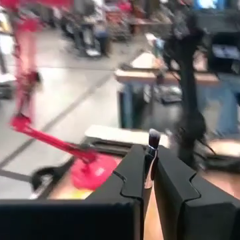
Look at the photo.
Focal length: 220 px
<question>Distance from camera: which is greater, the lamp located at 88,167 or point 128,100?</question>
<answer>point 128,100</answer>
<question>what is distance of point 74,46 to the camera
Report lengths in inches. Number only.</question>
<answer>225.1</answer>
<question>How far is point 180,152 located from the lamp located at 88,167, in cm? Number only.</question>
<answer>28.8</answer>
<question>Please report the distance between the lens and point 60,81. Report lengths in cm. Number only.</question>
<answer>433.5</answer>
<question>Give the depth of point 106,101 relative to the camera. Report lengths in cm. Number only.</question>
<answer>333.6</answer>
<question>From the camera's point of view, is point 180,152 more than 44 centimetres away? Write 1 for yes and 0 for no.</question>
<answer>1</answer>
